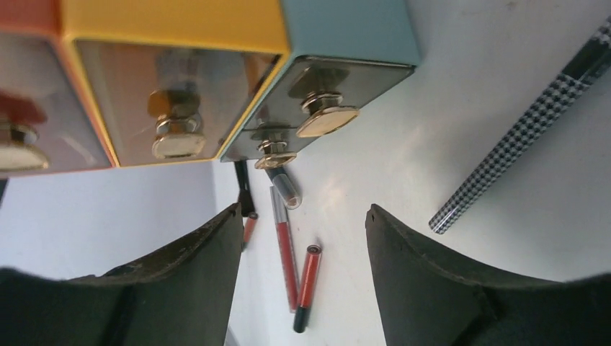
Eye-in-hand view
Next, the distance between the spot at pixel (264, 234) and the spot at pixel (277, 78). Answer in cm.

29.6 cm

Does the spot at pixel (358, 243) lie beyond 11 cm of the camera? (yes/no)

yes

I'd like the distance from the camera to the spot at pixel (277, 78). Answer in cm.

13.9 cm

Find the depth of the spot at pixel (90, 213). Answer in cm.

61.1 cm

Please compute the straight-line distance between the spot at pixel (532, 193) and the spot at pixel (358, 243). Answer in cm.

12.3 cm

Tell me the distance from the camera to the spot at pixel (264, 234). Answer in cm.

40.5 cm

